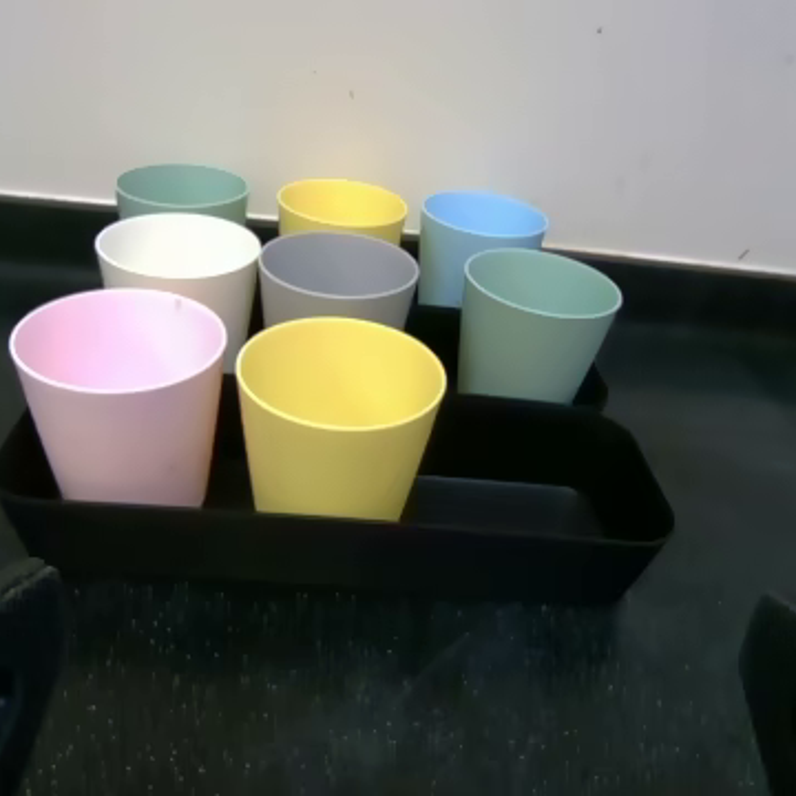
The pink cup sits 11.2in from the camera.
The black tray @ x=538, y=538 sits 10.0in from the camera.
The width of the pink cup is 2.5in.
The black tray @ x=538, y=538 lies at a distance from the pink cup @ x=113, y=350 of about 7.0in.
